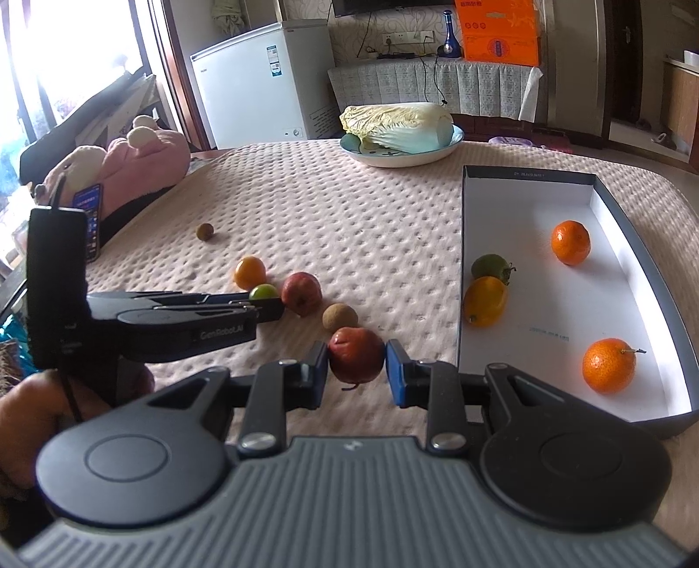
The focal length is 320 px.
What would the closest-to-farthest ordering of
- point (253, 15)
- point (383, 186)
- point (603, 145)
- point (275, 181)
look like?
point (383, 186) < point (275, 181) < point (603, 145) < point (253, 15)

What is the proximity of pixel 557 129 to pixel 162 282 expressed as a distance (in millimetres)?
2237

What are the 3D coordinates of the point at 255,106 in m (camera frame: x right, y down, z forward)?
(-0.643, -1.044, 1.845)

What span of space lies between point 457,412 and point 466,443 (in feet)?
0.036

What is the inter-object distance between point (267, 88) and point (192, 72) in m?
0.812

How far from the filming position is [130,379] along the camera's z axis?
16.0cm

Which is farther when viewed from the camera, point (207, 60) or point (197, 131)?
point (197, 131)

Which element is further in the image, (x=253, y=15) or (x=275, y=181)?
(x=253, y=15)

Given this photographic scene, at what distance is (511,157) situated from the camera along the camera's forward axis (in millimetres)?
454

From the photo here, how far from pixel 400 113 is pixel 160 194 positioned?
1.555 ft

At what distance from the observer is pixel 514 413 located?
0.199 ft

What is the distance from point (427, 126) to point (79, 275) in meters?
0.452

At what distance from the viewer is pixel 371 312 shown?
0.261 meters

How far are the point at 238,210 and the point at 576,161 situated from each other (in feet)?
1.798

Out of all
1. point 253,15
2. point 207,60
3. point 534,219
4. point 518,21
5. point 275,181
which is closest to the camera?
point 534,219

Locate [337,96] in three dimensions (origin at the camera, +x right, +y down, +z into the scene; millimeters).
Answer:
(-112, -1083, 1848)

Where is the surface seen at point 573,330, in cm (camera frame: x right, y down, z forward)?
(16.6, 4.7, 20.3)

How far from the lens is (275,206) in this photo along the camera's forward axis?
437 mm

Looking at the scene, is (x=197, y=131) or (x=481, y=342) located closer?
(x=481, y=342)

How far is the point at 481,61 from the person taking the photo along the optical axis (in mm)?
1364

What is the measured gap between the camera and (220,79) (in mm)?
1772

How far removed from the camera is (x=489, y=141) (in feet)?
5.244

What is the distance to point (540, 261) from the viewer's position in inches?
10.46
